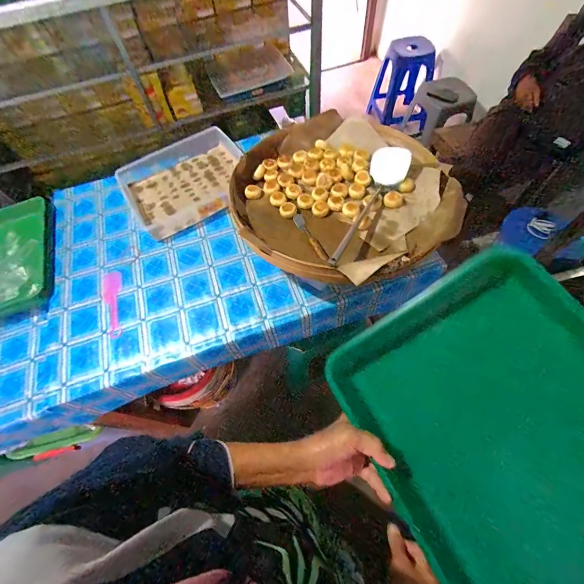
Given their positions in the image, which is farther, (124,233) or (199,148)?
(199,148)

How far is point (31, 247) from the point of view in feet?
2.763

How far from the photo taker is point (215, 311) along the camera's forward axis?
2.462 feet

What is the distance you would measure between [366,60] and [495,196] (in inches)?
66.28

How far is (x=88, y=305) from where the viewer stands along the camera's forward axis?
2.545ft

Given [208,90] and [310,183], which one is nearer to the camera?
[310,183]

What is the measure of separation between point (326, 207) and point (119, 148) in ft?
4.361

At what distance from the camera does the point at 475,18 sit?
1809 mm

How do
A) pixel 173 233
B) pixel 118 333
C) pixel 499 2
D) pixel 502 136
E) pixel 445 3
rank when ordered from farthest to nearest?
pixel 445 3, pixel 499 2, pixel 502 136, pixel 173 233, pixel 118 333

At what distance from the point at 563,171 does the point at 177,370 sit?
5.135 ft

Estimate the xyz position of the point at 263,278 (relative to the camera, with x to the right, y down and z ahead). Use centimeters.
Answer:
(-7.5, -3.6, 78.2)

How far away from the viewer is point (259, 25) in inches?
52.04

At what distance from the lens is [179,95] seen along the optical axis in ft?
4.048

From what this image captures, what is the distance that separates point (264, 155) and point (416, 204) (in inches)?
15.84

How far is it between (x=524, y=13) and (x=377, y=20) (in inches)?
36.52

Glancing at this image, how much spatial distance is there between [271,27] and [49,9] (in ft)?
2.729

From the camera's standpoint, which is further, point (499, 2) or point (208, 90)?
point (499, 2)

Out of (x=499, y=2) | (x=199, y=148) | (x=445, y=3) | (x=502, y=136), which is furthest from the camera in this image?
(x=445, y=3)

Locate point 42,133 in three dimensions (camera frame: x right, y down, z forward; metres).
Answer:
(-1.047, -0.664, 1.265)

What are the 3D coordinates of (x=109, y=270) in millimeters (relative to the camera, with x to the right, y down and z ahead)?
(-504, -60, 831)

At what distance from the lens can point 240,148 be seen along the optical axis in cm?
98.0

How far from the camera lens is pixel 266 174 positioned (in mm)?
776

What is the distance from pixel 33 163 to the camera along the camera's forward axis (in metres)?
1.345
